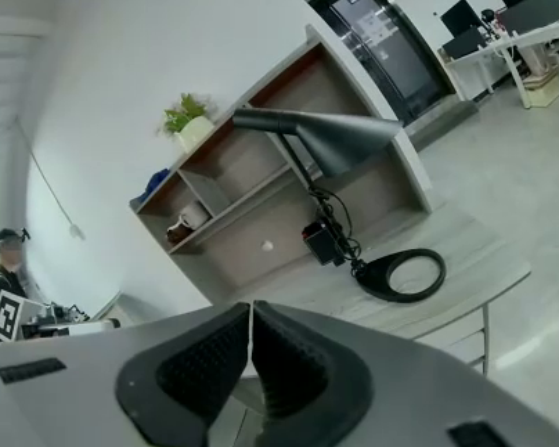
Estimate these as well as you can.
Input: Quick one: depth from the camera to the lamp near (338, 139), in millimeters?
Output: 300 mm.
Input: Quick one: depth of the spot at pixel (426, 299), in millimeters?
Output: 366 mm.
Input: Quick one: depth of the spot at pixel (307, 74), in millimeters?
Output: 555 mm.
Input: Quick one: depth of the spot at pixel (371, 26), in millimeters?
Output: 2214 mm.
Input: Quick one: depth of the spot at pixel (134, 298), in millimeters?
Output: 1143 mm.
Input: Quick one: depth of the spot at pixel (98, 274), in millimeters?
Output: 1136 mm.
